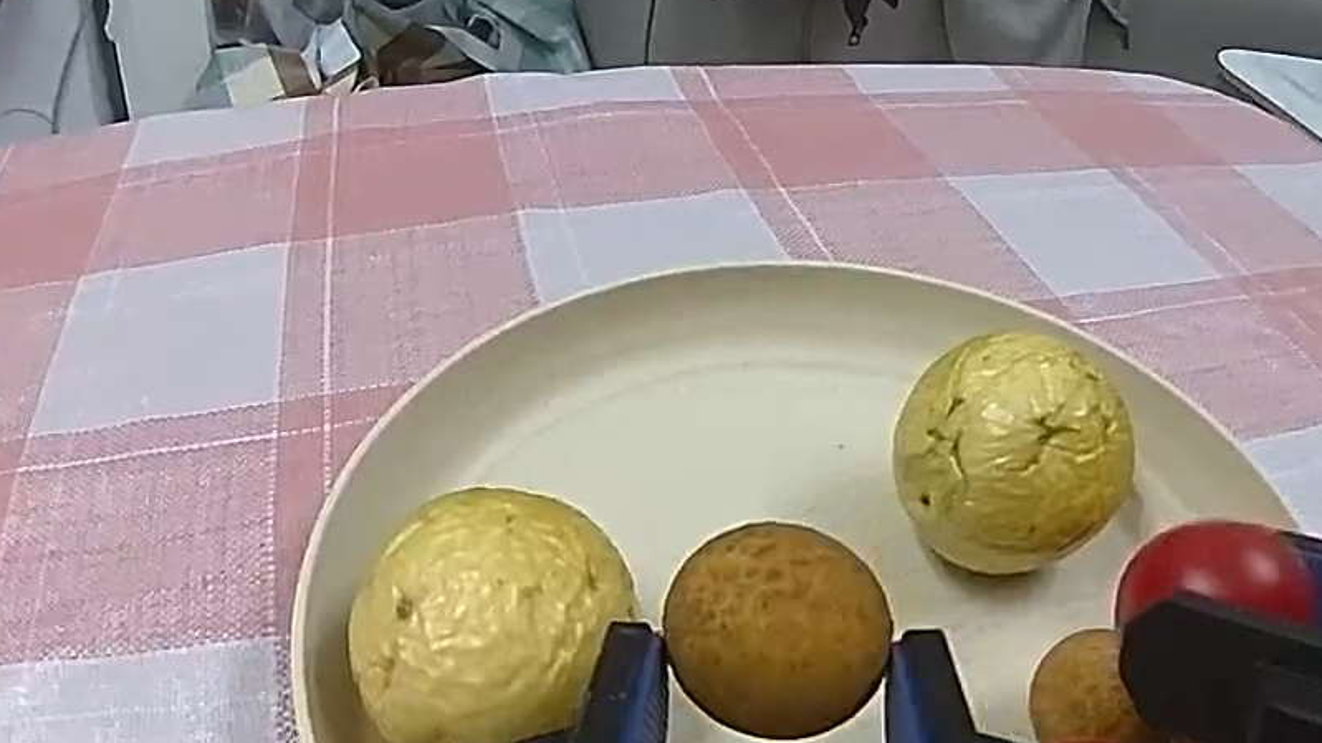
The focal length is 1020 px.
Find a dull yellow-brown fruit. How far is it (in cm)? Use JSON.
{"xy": [780, 627], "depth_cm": 11.5}
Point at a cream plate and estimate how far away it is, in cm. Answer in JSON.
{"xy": [679, 404], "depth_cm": 23.6}
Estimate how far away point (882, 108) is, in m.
0.399
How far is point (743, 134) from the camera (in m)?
0.369
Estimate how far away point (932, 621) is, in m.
0.200
